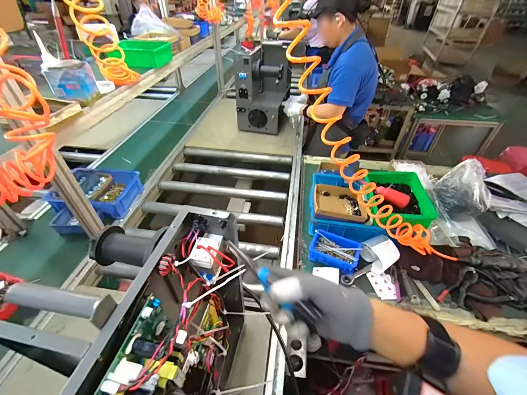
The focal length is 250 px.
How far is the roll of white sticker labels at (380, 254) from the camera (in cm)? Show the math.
Edge pixels: (368, 239), (388, 268)
True span: about 11.2 cm
Apparent span = sqrt((388 - 368)^2 + (268 - 239)^2) = 35 px
Depth = focal length * true span / apparent span = 250 * 11.2 / 35 = 80.0 cm
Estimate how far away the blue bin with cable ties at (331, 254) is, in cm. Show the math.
Edge pixels: (309, 244), (358, 261)
True span: about 16.8 cm
Apparent span = sqrt((358 - 309)^2 + (261 - 244)^2) = 52 px
Depth = focal length * true span / apparent span = 250 * 16.8 / 52 = 80.8 cm
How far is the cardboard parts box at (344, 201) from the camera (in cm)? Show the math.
Edge pixels: (313, 203), (366, 211)
True span: about 18.7 cm
Apparent span = sqrt((366 - 313)^2 + (211 - 203)^2) = 54 px
Depth = focal length * true span / apparent span = 250 * 18.7 / 54 = 86.6 cm
